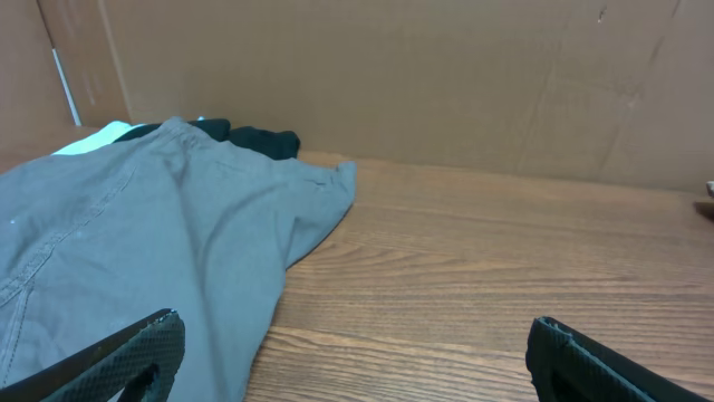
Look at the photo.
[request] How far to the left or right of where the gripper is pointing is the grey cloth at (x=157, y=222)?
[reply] left 173 millimetres
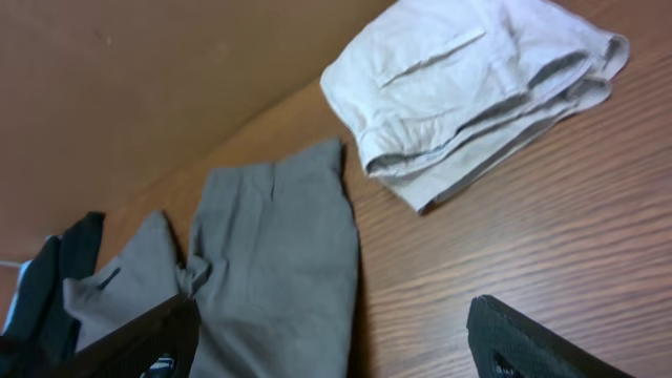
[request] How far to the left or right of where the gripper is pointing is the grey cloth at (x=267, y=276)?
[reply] left 92 millimetres
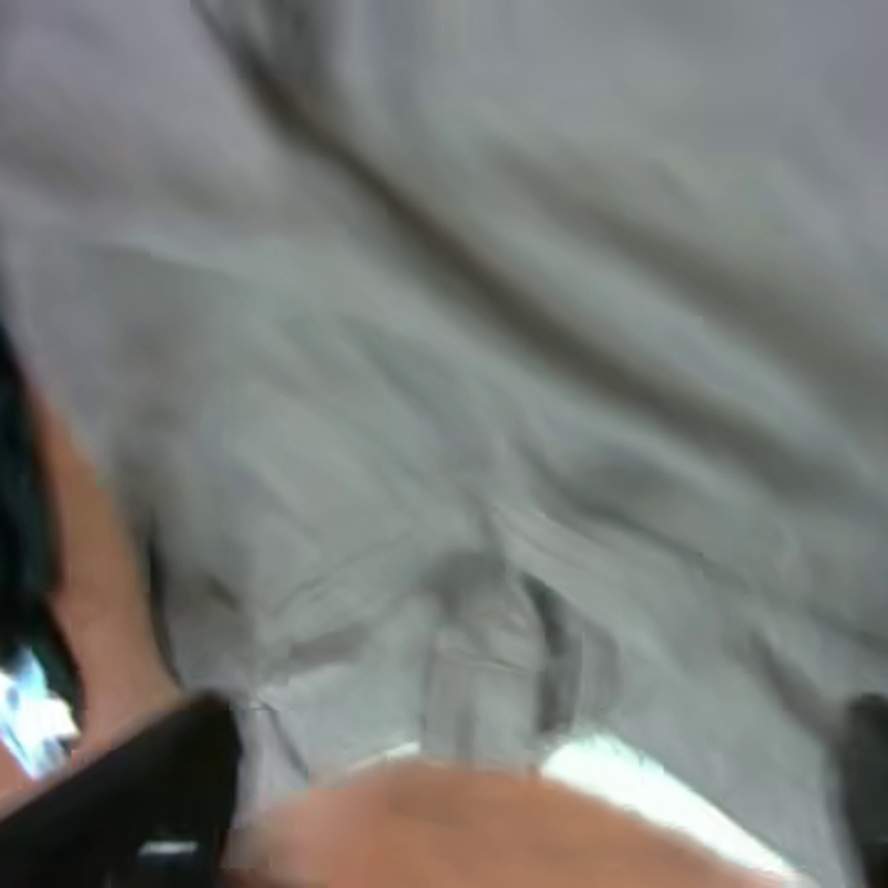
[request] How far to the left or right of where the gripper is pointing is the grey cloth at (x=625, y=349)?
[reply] right 28 millimetres
